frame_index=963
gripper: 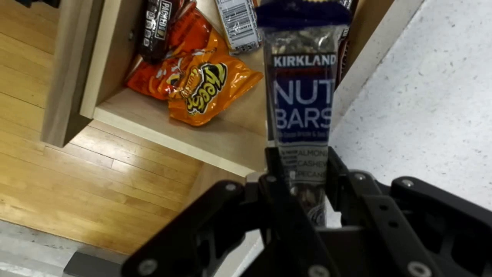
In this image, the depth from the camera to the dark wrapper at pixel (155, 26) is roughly 27.9 centimetres.
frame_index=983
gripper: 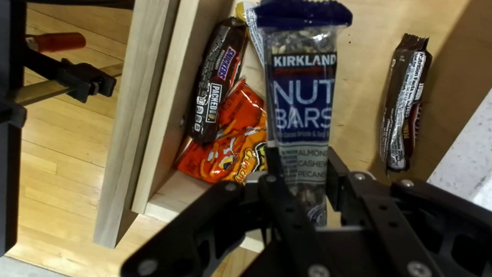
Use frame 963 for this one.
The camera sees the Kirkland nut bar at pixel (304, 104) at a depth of 13.4 centimetres.
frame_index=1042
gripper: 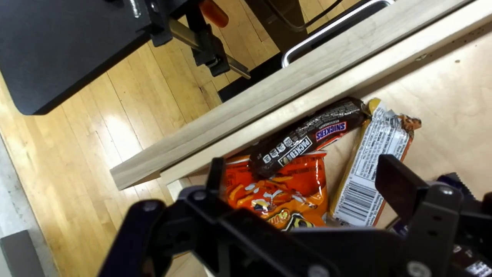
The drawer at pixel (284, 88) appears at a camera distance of 19.5 centimetres.
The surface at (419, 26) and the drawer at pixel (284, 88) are 9.0 centimetres apart.
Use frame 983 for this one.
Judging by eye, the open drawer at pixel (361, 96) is 28.2 centimetres from the camera.
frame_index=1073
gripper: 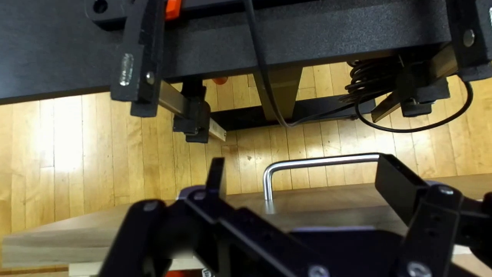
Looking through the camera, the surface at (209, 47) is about 20.8 centimetres away.
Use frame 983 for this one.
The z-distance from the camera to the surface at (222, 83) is 26.1 centimetres.
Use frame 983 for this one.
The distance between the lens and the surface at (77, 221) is 137.2 centimetres.
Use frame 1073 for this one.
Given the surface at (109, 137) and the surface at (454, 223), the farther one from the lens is the surface at (109, 137).
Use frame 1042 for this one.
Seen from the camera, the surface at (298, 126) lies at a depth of 26.2 centimetres.
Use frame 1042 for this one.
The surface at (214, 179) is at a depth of 13.1 centimetres.
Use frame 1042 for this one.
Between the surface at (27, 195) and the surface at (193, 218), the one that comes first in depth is the surface at (193, 218).
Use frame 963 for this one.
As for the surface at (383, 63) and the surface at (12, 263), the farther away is the surface at (12, 263).
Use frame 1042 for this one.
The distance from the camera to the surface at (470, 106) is 24.9 centimetres.
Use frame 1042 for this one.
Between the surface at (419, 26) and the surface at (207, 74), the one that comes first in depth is the surface at (419, 26).
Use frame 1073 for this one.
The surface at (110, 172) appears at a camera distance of 103.6 centimetres.
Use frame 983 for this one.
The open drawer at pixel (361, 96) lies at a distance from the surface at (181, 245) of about 24.7 centimetres.
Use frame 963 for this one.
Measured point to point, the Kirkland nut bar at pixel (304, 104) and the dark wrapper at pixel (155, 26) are 20.9 centimetres apart.
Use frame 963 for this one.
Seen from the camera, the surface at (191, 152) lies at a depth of 29.2 centimetres.
